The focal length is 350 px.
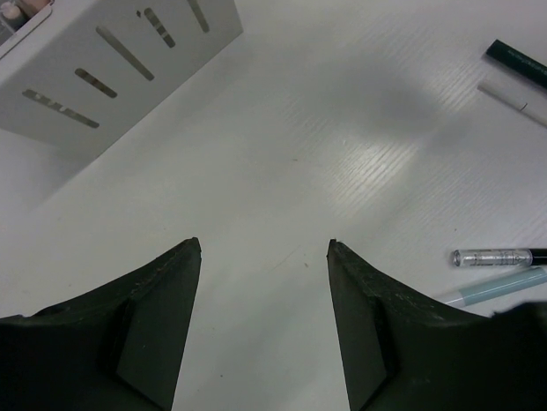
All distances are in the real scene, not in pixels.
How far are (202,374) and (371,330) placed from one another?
269 millimetres

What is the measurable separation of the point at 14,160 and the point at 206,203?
7.86 inches

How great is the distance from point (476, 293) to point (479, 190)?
8.6 cm

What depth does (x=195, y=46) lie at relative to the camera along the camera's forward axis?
0.964 ft

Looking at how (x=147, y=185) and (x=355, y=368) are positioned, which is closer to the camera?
(x=355, y=368)

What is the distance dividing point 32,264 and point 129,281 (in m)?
0.30

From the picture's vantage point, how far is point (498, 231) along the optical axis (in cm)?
28.6

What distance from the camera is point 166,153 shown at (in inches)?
12.77

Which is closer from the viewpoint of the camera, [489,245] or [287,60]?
[489,245]

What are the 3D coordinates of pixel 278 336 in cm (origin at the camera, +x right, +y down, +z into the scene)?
(0.5, 11.4, 30.0)

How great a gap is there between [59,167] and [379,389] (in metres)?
0.35

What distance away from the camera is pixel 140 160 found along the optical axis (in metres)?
0.33

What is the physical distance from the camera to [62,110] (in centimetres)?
25.2

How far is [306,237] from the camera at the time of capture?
30.4cm

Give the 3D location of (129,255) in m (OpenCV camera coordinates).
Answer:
(-0.133, 0.046, 0.320)

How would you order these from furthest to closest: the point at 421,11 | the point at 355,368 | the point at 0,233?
the point at 0,233 → the point at 421,11 → the point at 355,368

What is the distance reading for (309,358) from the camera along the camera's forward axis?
11.66 inches

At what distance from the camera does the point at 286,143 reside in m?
0.31

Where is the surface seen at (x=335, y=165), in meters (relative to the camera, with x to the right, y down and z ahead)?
(0.055, -0.036, 0.306)

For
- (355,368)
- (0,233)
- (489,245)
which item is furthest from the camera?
(0,233)

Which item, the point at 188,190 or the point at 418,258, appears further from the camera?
the point at 188,190

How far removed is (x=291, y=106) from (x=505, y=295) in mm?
243

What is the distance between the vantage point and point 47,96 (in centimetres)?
23.3
